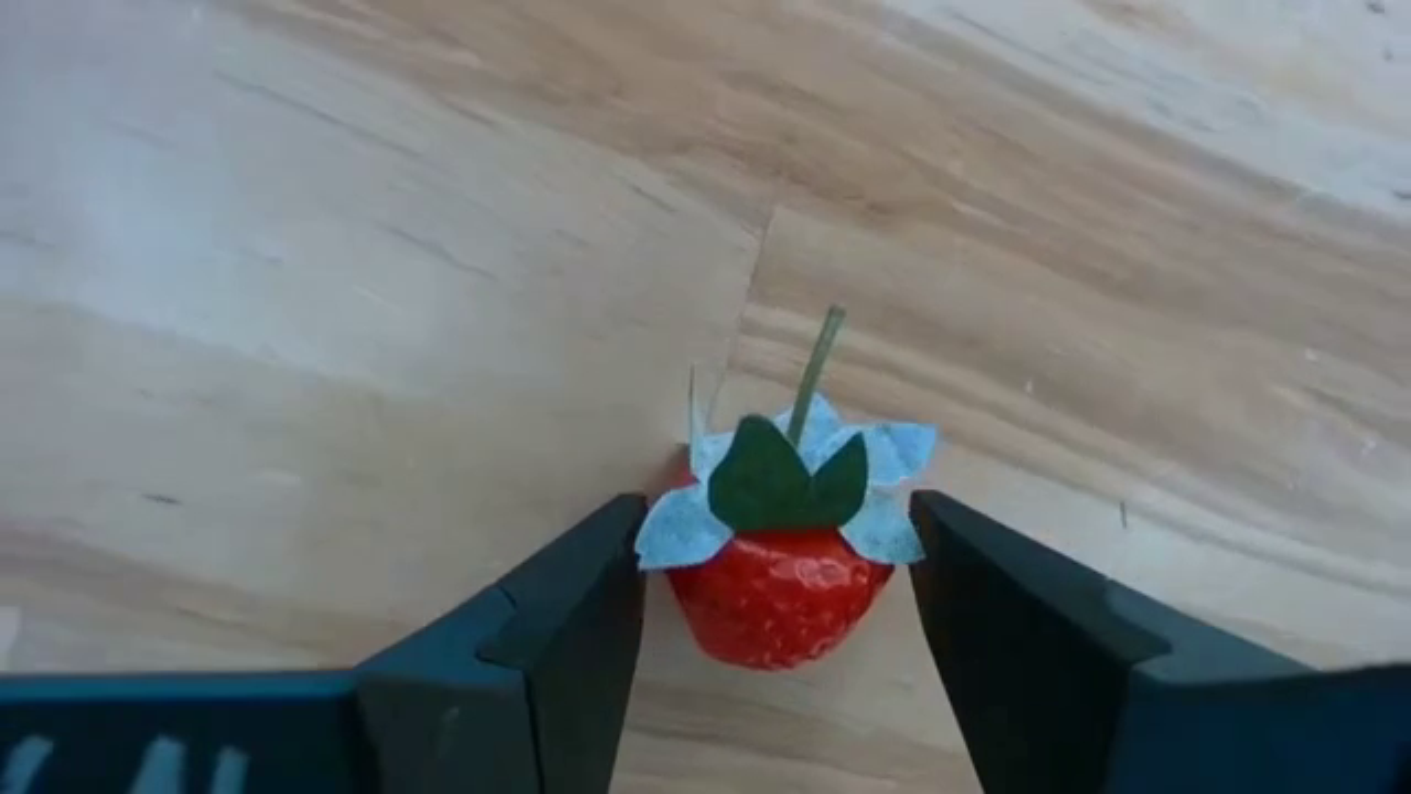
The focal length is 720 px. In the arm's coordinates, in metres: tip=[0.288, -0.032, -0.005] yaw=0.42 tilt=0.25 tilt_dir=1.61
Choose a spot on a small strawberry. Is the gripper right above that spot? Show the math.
Small strawberry: at (777, 578)
Spot straight below the gripper: (788, 523)
Error right in the picture ~ -0.005 m
Error up in the picture ~ -0.001 m
Picture right, in the arm's axes = (cos(yaw), sin(yaw)) = (cos(0.42), sin(0.42)) = (0.913, 0.408)
Picture up, in the arm's axes = (-sin(yaw), cos(yaw)) = (-0.408, 0.913)
Move = error right * picture right + error up * picture up = -0.005 * (0.913, 0.408) + (-0.001) * (-0.408, 0.913) = (-0.004, -0.003) m
Target = tip + move = (0.288, -0.032) + (-0.004, -0.003) = (0.284, -0.035) m
Length of the move = sqrt((-0.004)**2 + (-0.003)**2) = 0.005 m
Lined up (within 0.02 m)? 0.005 < 0.02, so yes
